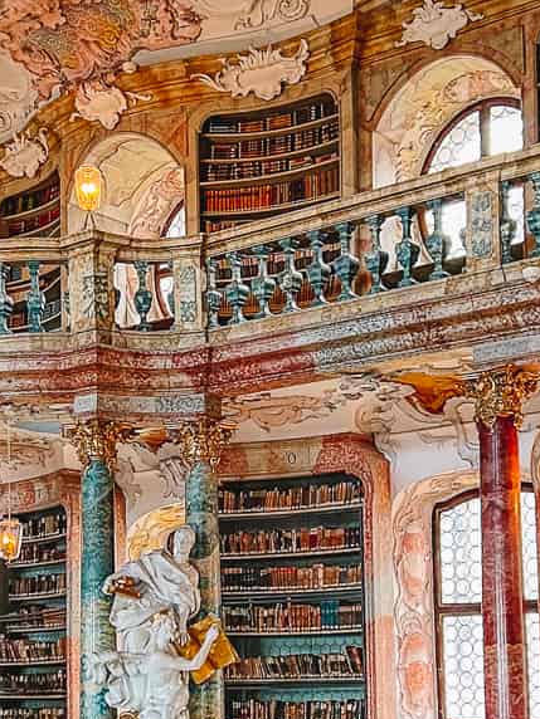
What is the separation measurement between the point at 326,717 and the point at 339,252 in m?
6.12

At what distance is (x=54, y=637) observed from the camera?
2148cm

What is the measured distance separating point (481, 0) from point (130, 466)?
768 cm

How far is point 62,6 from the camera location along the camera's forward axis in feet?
62.5

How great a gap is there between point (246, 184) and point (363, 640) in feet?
18.2

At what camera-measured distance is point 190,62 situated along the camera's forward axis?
19.2m

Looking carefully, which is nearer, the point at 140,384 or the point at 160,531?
the point at 140,384

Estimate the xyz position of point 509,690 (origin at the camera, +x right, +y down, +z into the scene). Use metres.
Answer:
(2.10, 2.91, 14.11)

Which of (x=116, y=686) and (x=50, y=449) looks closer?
(x=116, y=686)

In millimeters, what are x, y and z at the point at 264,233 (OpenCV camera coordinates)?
(-51, -1296, 16328)

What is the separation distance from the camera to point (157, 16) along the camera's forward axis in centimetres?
1873

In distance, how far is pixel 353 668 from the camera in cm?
1869

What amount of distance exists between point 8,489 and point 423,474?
22.5 ft

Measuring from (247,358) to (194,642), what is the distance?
3.01 meters

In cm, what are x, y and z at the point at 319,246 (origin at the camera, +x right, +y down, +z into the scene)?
(48, -111, 1563)

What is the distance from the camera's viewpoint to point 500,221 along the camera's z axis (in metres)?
14.1

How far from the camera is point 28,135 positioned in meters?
21.0

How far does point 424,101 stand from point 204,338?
12.3 feet

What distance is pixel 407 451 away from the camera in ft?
61.8

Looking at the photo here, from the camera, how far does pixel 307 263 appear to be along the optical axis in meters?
16.0

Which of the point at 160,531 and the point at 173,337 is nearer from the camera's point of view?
the point at 173,337
